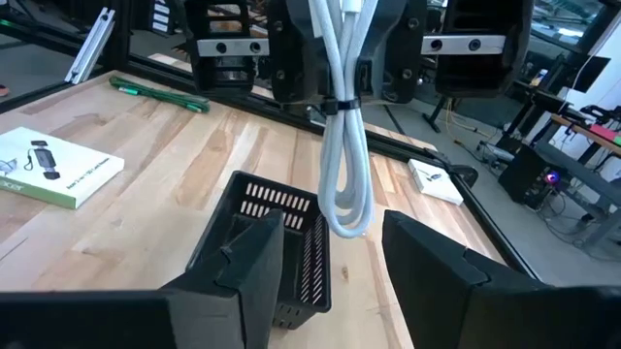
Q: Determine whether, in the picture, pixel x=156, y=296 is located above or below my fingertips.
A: below
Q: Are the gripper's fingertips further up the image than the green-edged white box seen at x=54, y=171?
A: no
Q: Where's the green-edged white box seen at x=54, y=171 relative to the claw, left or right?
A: left
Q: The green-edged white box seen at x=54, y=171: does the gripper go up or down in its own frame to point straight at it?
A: down
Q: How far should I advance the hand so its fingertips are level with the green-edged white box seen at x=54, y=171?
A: about 19.8 cm
